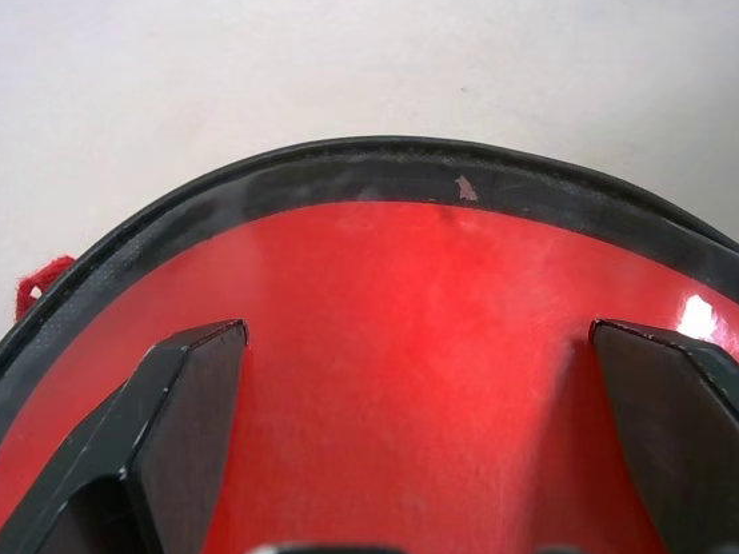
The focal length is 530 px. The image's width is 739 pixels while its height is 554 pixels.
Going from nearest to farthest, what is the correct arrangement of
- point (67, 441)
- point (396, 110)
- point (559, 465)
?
point (67, 441), point (559, 465), point (396, 110)

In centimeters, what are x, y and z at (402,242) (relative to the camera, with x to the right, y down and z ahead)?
(0.7, -0.8, 12.0)

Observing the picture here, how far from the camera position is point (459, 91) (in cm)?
16.7

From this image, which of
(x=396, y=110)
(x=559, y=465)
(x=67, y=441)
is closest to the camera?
(x=67, y=441)

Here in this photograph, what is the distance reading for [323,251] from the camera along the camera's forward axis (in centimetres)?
12.0

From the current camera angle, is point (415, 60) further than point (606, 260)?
Yes

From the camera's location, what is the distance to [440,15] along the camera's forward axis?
189 millimetres

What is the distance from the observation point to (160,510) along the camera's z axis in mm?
63

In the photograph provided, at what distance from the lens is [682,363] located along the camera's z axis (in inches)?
2.92

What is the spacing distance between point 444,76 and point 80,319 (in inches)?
5.04

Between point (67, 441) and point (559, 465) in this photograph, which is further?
point (559, 465)

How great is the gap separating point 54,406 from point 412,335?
0.241 feet

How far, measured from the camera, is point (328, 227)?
0.406ft

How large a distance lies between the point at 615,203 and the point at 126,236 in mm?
114

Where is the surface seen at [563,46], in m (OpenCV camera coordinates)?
(0.064, -0.076, 0.172)

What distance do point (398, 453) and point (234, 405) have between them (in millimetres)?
33

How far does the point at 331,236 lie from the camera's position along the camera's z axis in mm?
122

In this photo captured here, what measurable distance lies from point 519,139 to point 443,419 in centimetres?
9.1

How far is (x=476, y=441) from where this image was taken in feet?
0.315

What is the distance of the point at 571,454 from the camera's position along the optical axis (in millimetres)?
93

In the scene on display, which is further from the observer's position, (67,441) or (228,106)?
(228,106)

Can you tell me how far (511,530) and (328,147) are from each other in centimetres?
9.6

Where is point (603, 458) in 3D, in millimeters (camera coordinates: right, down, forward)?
(42, 33, 92)
